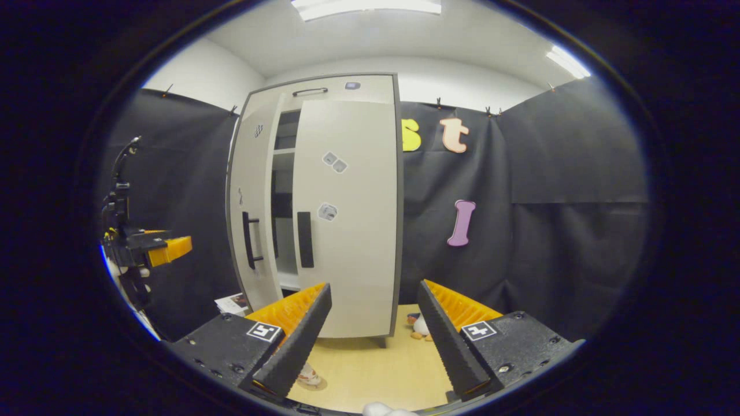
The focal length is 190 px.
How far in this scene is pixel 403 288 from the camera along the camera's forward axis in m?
0.996

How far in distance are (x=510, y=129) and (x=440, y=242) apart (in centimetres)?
100.0

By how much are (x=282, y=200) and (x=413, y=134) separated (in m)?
0.832

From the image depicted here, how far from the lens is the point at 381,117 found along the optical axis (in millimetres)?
437

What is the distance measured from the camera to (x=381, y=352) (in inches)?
20.64

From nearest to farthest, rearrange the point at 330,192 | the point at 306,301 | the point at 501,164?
the point at 306,301, the point at 330,192, the point at 501,164

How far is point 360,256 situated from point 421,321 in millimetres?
475

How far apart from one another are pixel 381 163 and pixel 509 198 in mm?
1014

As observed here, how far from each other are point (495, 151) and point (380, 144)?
984 millimetres

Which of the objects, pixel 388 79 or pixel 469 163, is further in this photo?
pixel 469 163

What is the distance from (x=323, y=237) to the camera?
430mm

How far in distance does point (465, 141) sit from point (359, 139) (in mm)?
891

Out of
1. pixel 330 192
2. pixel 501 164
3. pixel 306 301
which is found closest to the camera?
pixel 306 301

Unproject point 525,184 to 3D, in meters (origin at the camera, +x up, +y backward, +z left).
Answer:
(0.194, -0.809, -0.935)

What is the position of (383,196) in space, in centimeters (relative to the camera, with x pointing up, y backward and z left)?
(4.5, -45.0, -3.2)

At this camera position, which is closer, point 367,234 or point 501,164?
point 367,234

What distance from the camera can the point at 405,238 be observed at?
3.279 ft

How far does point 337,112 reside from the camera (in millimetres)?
410

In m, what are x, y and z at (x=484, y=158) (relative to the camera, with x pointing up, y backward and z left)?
(0.392, -0.969, -0.721)

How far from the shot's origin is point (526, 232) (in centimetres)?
81.8

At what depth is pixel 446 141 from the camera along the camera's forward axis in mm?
992

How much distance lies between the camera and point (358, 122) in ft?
1.397

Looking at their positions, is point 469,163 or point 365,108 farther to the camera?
point 469,163
